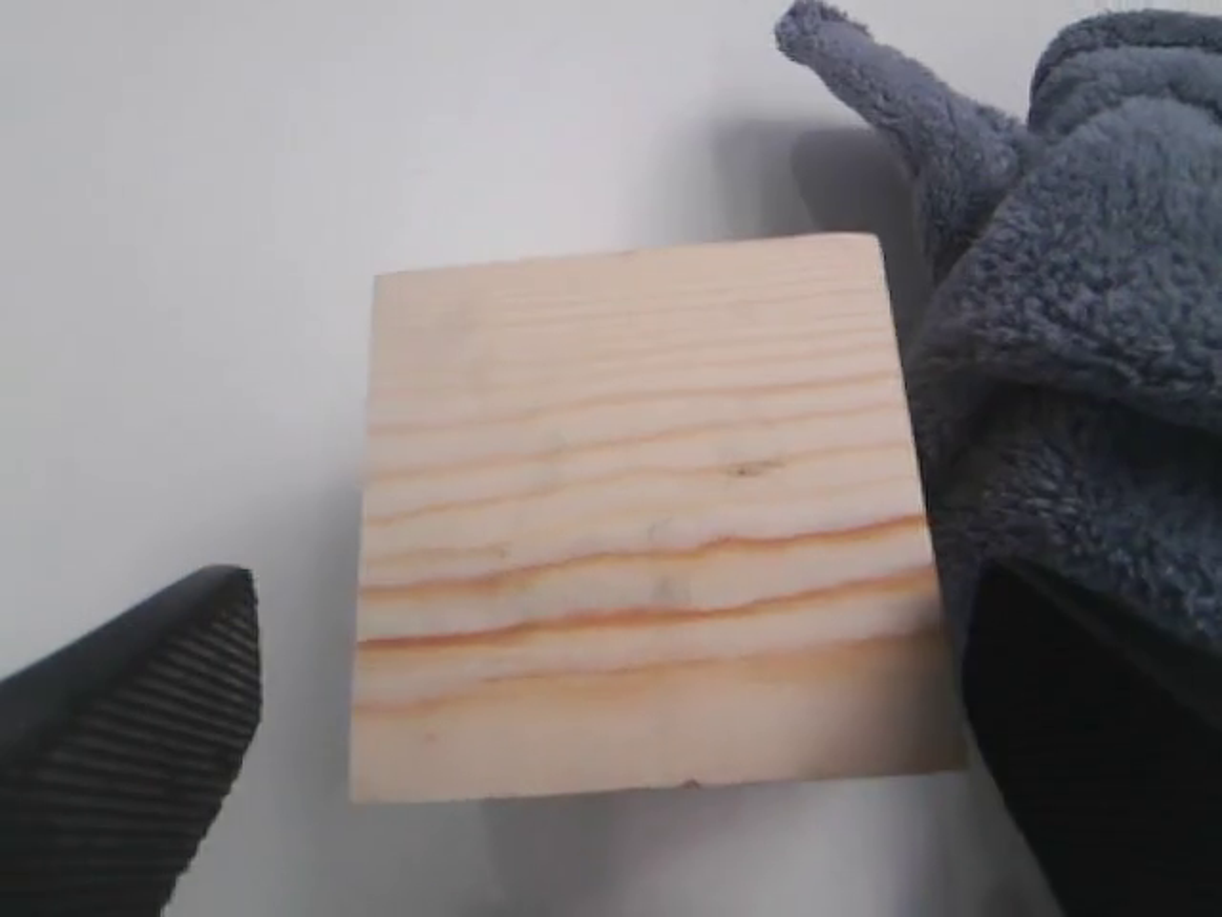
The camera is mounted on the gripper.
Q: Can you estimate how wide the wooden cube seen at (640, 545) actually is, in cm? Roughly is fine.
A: 8 cm.
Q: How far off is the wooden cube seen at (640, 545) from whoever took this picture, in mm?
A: 132 mm.
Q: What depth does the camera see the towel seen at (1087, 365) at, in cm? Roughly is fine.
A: 15 cm.
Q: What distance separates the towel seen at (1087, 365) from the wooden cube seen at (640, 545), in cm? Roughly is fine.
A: 8 cm.
